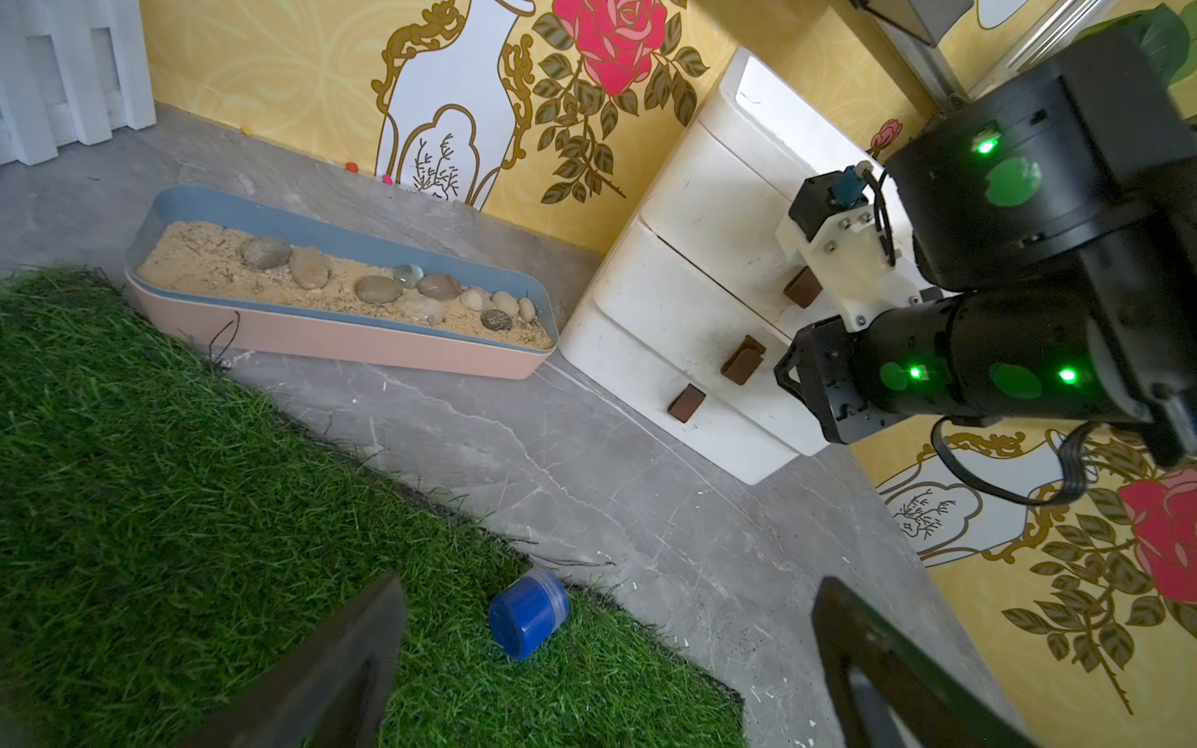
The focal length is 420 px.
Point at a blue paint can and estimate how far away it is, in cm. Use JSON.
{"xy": [527, 613], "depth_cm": 22.3}
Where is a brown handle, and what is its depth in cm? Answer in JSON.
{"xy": [744, 358], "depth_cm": 36.8}
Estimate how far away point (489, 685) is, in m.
0.22
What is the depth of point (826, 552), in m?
0.46
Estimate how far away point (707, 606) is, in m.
0.34
